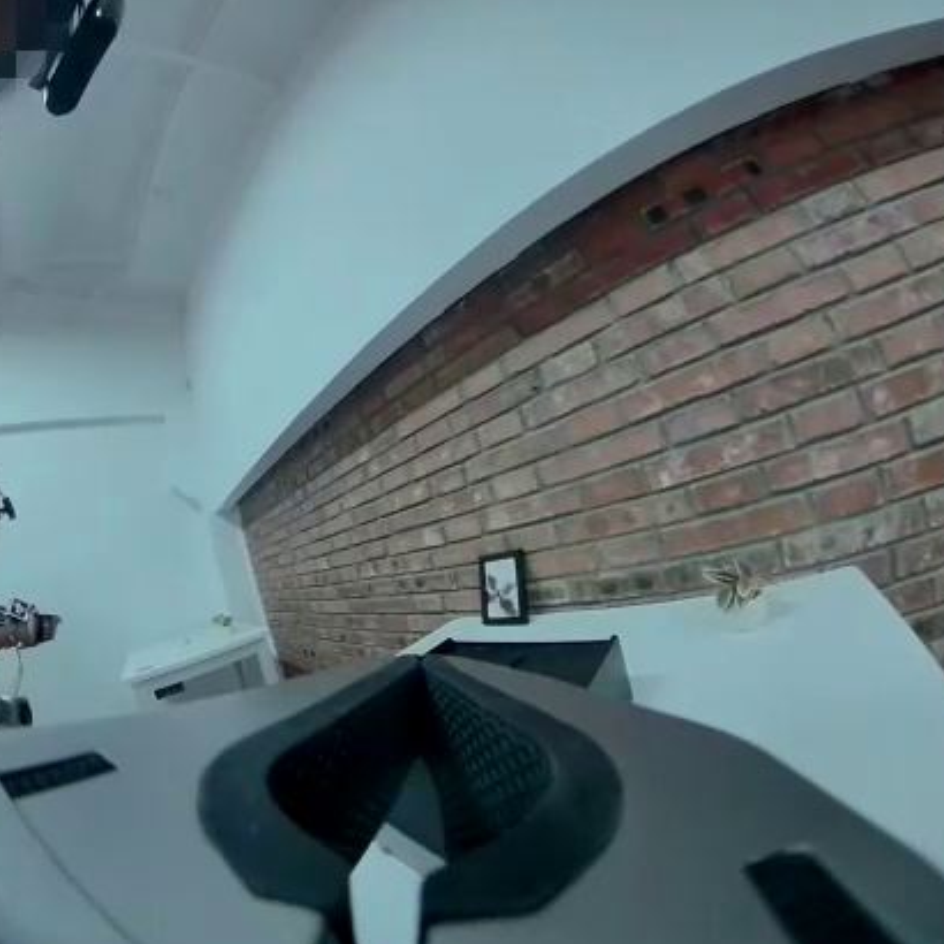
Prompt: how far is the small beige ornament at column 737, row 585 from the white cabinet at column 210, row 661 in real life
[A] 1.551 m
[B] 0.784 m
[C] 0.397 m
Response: [A] 1.551 m

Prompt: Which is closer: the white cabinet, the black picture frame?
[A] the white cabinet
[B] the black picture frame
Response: [B] the black picture frame

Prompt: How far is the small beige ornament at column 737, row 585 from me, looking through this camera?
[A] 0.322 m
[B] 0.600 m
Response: [A] 0.322 m

